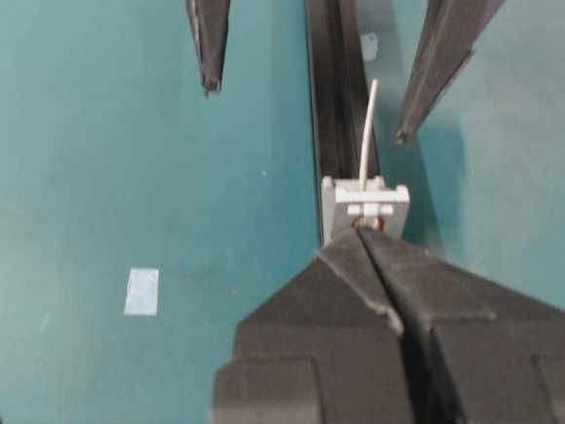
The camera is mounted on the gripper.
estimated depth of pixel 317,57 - 24cm
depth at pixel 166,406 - 19cm
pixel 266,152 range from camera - 26cm
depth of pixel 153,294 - 22cm
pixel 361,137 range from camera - 21cm
